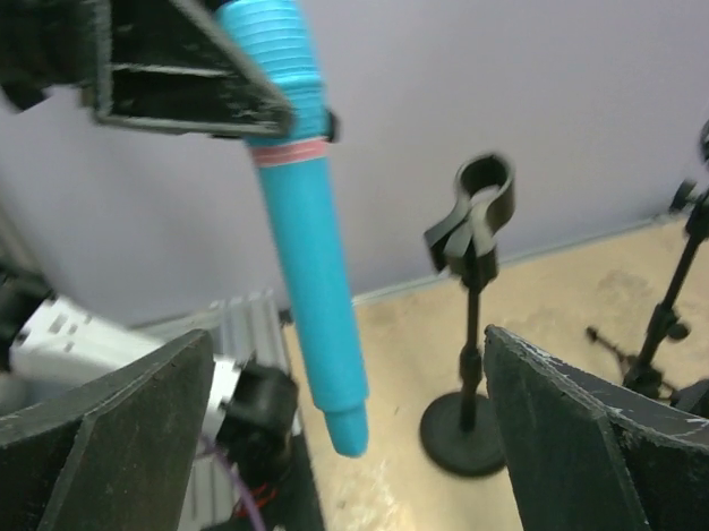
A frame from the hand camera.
Tell me the sideways distance I'd have to cover to line up with the microphone at (308, 227).
1.7 cm left
What is the remaining forward travel for the fingers to reach the microphone at (308, 227)?
about 9.1 cm
